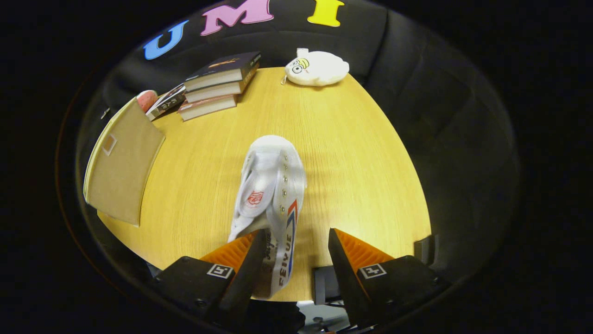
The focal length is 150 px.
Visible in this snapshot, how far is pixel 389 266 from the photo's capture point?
0.06m

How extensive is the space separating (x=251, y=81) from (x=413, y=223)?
629 mm

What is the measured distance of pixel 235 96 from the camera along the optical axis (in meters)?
0.31

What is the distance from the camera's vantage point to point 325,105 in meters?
0.34

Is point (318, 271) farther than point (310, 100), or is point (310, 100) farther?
point (310, 100)

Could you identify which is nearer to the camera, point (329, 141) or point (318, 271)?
point (318, 271)

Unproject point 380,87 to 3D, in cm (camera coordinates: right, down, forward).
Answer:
(47.7, -58.4, 68.0)

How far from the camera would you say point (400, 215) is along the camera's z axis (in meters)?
0.21

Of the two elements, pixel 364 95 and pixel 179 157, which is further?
pixel 364 95

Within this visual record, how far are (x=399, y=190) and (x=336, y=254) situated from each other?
195 millimetres

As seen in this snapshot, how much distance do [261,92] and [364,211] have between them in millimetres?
424

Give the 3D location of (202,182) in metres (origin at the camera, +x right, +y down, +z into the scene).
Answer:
(-0.175, 0.019, 0.229)

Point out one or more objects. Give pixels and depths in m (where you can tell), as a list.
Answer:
- white canvas shoe [271, 185]
- white plush toy [317, 68]: 0.320 m
- wooden table [361, 153]: 0.266 m
- tan storage box [121, 162]

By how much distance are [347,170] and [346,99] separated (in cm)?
25.2

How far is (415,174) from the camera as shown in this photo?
24.5 cm

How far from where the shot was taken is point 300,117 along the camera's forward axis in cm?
31.3

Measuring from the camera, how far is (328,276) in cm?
15.5

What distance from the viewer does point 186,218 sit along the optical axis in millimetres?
193
